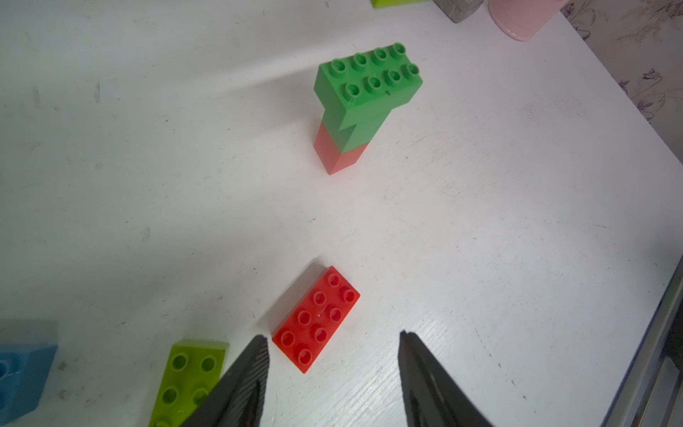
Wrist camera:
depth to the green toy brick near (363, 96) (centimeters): 13.9
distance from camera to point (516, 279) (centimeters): 25.4
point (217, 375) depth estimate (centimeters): 14.5
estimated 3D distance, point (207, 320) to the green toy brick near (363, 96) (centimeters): 17.5
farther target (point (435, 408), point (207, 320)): point (207, 320)
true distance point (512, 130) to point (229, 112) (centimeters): 34.9
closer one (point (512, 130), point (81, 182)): point (81, 182)
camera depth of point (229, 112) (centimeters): 21.7
